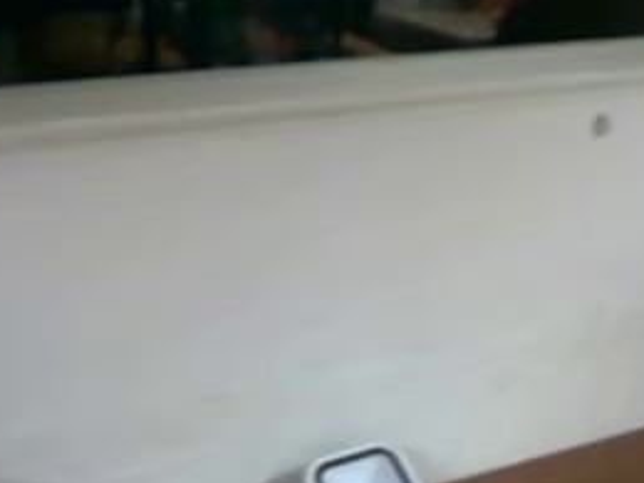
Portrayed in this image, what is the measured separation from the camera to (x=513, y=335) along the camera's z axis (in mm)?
712

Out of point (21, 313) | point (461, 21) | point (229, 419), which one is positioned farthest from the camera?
point (461, 21)

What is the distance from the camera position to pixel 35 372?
575 mm

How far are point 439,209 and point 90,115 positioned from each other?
0.889ft

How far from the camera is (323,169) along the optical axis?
59.2 cm

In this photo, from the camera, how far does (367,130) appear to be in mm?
593

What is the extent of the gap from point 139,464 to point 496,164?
1.206ft

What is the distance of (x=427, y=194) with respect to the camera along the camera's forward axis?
0.629 meters

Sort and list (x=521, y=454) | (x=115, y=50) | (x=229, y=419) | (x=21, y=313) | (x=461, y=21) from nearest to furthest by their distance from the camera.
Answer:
(x=21, y=313)
(x=115, y=50)
(x=229, y=419)
(x=461, y=21)
(x=521, y=454)

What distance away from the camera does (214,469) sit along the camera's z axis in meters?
0.655

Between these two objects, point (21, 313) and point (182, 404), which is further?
point (182, 404)

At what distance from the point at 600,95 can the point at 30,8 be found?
437 mm

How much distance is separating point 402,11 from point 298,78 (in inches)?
5.11

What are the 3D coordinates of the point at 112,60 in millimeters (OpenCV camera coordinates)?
(-152, -132, 601)

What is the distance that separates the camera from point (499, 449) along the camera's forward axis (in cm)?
75.9

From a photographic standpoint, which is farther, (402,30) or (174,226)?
(402,30)

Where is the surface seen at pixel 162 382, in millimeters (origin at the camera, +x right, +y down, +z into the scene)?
(-120, 107, 610)

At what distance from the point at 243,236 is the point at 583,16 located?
381 millimetres

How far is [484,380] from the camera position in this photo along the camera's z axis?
2.361 feet

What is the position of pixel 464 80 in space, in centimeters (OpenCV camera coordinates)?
(10.9, -12.3, 61.4)

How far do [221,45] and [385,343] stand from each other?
27.0 centimetres

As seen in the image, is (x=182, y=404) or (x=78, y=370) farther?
(x=182, y=404)

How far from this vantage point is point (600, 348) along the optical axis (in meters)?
0.755
